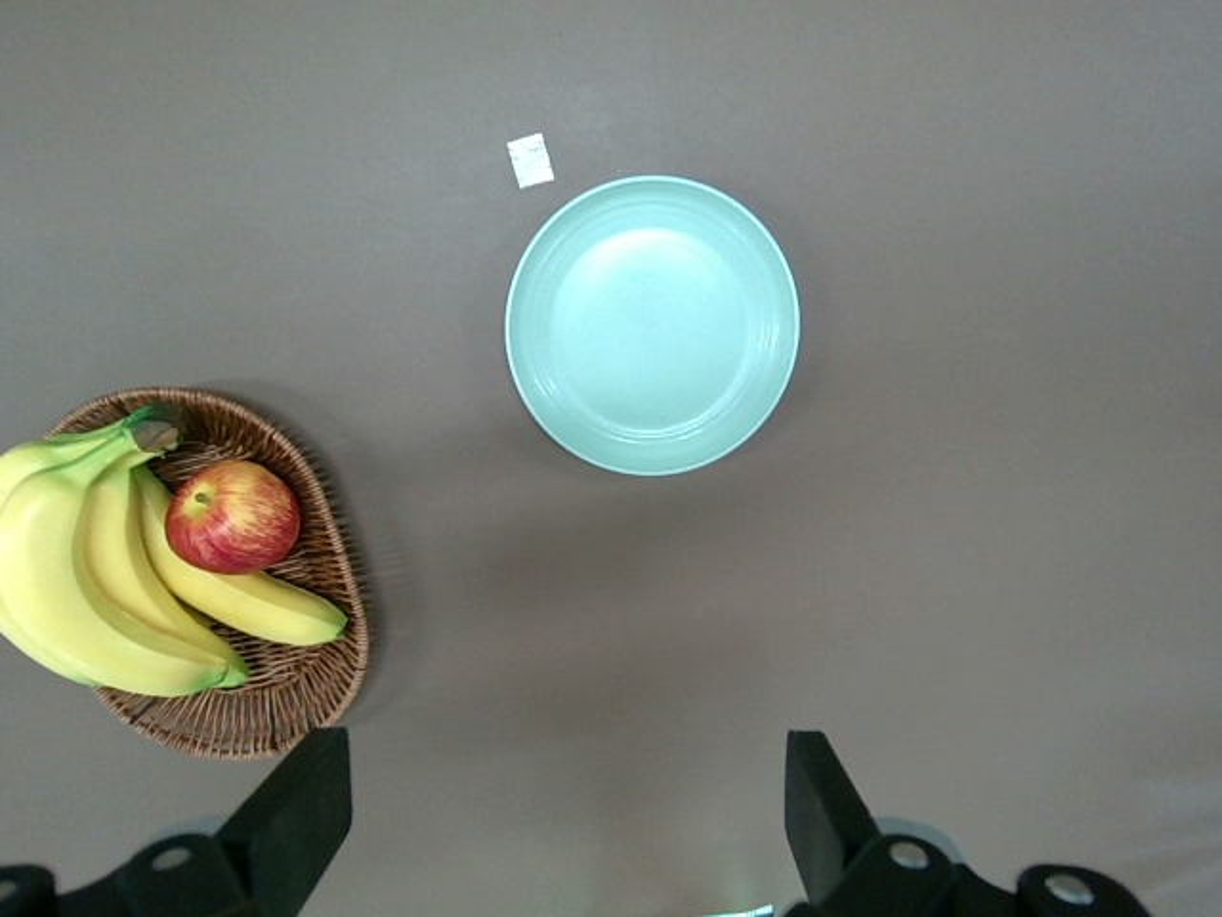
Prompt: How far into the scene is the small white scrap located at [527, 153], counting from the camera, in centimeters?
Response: Roughly 48.5 cm.

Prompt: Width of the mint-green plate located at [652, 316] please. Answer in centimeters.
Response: I'd estimate 19.7 cm.

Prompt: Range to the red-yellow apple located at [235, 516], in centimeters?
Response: Close to 46.2 cm.

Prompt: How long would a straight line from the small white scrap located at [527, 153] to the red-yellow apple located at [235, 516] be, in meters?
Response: Close to 0.299 m.

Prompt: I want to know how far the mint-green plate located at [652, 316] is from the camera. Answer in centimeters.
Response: 51.2 cm or so.

